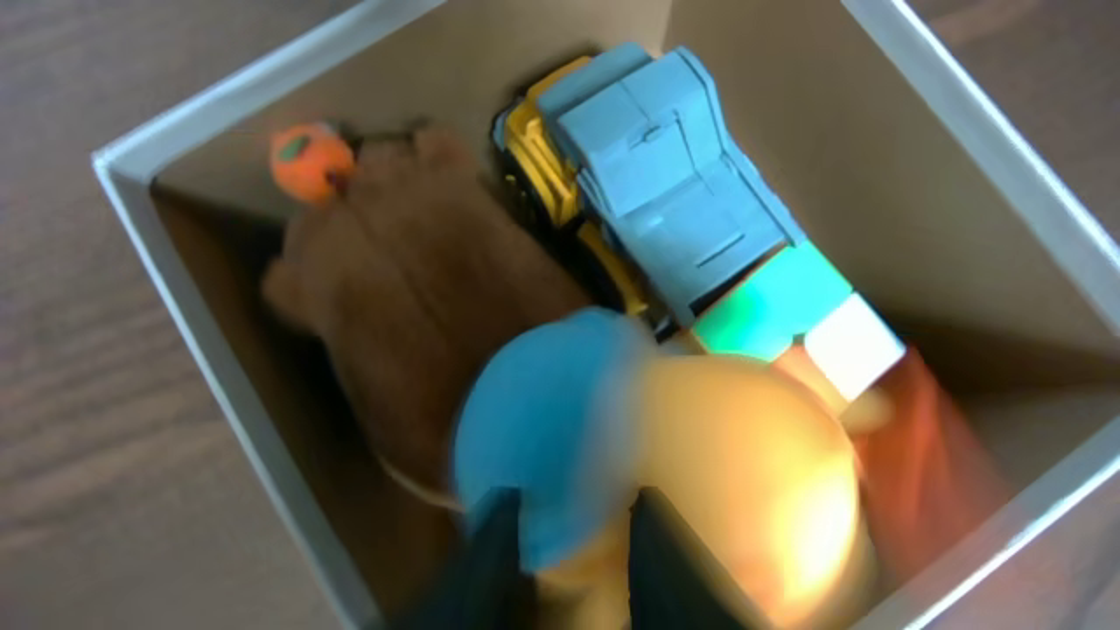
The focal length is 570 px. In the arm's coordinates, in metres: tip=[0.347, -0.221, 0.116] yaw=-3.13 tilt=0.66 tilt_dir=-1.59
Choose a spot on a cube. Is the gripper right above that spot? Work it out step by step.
Cube: at (814, 324)
Going straight down, the gripper lands at: (558, 517)
Offset right in the picture: about 0.077 m
Offset up in the picture: about 0.046 m
Picture right, in the arm's axes = (cos(yaw), sin(yaw)) = (cos(-3.13), sin(-3.13)) = (-1.000, -0.012)
Picture up, in the arm's axes = (-sin(yaw), cos(yaw)) = (0.012, -1.000)
Move = offset right * picture right + offset up * picture up = 0.077 * (-1.000, -0.012) + 0.046 * (0.012, -1.000) = (-0.076, -0.047) m
Target = tip + move = (0.347, -0.221) + (-0.076, -0.047) = (0.271, -0.268) m
Length of the move = sqrt((-0.076)^2 + (-0.047)^2) = 0.089 m
Lined up (within 0.02 m)? 0.089 >= 0.02, so no
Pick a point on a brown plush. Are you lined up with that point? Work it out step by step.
Brown plush: at (422, 298)
Going straight down, the gripper lands at: (558, 517)
Offset right in the picture: about -0.031 m
Offset up in the picture: about 0.044 m
Picture right, in the arm's axes = (cos(yaw), sin(yaw)) = (cos(-3.13), sin(-3.13)) = (-1.000, -0.012)
Picture up, in the arm's axes = (-sin(yaw), cos(yaw)) = (0.012, -1.000)
Move = offset right * picture right + offset up * picture up = -0.031 * (-1.000, -0.012) + 0.044 * (0.012, -1.000) = (0.032, -0.044) m
Target = tip + move = (0.347, -0.221) + (0.032, -0.044) = (0.379, -0.265) m
Length of the move = sqrt(0.032^2 + (-0.044)^2) = 0.054 m
Lined up (within 0.02 m)? 0.054 >= 0.02, so no
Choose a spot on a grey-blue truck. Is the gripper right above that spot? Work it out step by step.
Grey-blue truck: at (674, 167)
Going straight down, the gripper lands at: (558, 517)
Offset right in the picture: about 0.034 m
Offset up in the picture: about 0.090 m
Picture right, in the arm's axes = (cos(yaw), sin(yaw)) = (cos(-3.13), sin(-3.13)) = (-1.000, -0.012)
Picture up, in the arm's axes = (-sin(yaw), cos(yaw)) = (0.012, -1.000)
Move = offset right * picture right + offset up * picture up = 0.034 * (-1.000, -0.012) + 0.090 * (0.012, -1.000) = (-0.033, -0.090) m
Target = tip + move = (0.347, -0.221) + (-0.033, -0.090) = (0.314, -0.311) m
Length of the move = sqrt((-0.033)^2 + (-0.090)^2) = 0.096 m
Lined up (within 0.02 m)? 0.096 >= 0.02, so no
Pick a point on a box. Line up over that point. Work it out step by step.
Box: at (177, 315)
Going straight down, the gripper lands at: (558, 517)
Offset right in the picture: about -0.083 m
Offset up in the picture: about 0.037 m
Picture right, in the arm's axes = (cos(yaw), sin(yaw)) = (cos(-3.13), sin(-3.13)) = (-1.000, -0.012)
Picture up, in the arm's axes = (-sin(yaw), cos(yaw)) = (0.012, -1.000)
Move = offset right * picture right + offset up * picture up = -0.083 * (-1.000, -0.012) + 0.037 * (0.012, -1.000) = (0.083, -0.036) m
Target = tip + move = (0.347, -0.221) + (0.083, -0.036) = (0.430, -0.257) m
Length of the move = sqrt(0.083^2 + (-0.036)^2) = 0.090 m
Lined up before the move (within 0.02 m)? 0.090 >= 0.02, so no
